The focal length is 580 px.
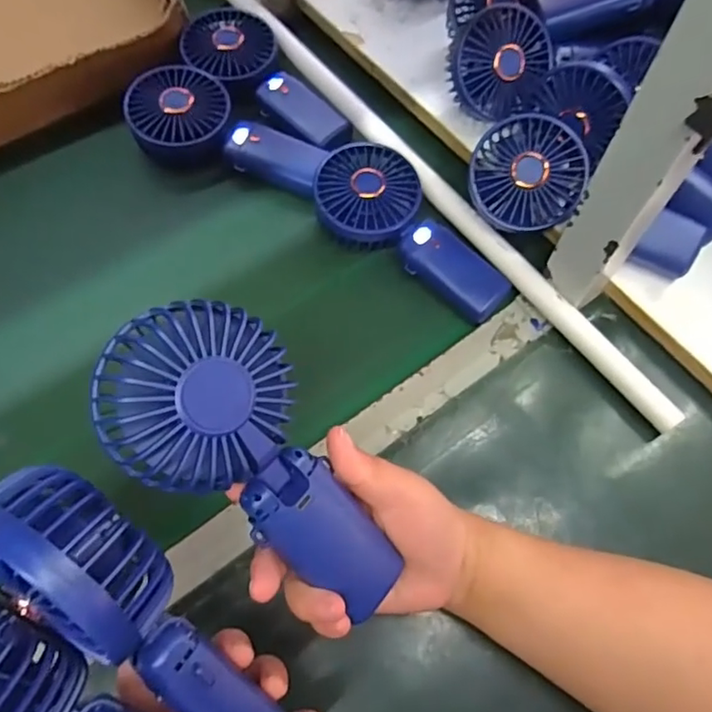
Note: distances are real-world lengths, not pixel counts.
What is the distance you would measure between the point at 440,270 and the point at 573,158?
132 mm

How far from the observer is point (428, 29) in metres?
0.550

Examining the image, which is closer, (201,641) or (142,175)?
(201,641)

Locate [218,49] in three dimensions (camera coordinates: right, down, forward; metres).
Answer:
(-0.125, -0.280, 0.534)

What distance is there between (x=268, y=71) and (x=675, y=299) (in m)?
0.403

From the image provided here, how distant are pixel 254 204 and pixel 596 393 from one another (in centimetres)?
32.7

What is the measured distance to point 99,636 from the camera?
22.3cm

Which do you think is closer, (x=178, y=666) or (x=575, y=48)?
(x=178, y=666)

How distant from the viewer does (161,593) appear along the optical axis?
256mm

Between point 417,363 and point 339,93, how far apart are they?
0.266 m

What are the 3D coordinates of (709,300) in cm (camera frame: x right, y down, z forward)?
(27.3, -4.3, 43.7)

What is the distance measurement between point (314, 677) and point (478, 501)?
148 mm

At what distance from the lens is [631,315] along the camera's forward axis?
17.64 inches

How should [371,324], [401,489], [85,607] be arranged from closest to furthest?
[85,607] < [401,489] < [371,324]

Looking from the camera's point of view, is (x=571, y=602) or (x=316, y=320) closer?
(x=571, y=602)

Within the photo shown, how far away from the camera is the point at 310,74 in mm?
543

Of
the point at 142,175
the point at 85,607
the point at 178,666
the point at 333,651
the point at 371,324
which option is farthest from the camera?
the point at 142,175

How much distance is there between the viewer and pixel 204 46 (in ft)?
1.761

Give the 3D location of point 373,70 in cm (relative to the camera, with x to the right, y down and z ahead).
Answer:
(1.7, -26.9, 54.5)

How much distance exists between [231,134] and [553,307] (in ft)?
1.011

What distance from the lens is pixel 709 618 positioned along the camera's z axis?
1.012 ft

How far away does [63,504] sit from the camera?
0.228m

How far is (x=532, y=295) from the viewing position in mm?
449
